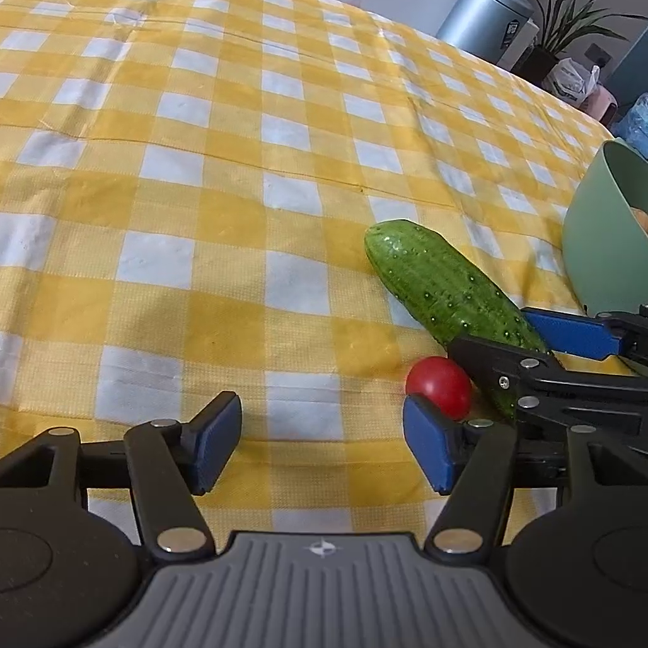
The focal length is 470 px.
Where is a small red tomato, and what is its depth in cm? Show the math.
Location: (440, 385)
Edges: (411, 367), (472, 402)
Size in pixels = √((472 − 411)² + (402 − 367)²) = 70 px
Physical size ≈ 2.9 cm
Distance = focal length × physical size ÷ size in pixels = 470 × 2.9 ÷ 70 = 19.5 cm
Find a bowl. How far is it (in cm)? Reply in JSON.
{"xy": [604, 224], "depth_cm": 24.7}
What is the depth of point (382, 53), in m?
0.394
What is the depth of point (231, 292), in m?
0.189
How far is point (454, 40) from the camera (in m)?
1.422
